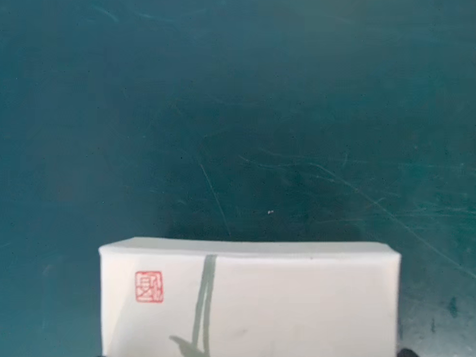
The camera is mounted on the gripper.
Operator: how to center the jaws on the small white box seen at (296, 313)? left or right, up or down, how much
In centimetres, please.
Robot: Right 1.1 centimeters; up 1.9 centimeters.
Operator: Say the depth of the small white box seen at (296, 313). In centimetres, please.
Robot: 8.3 centimeters.
